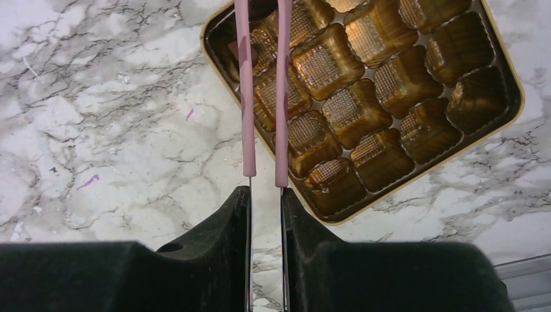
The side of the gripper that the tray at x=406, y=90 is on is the right.
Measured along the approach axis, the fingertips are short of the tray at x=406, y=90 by 12.1 centimetres.
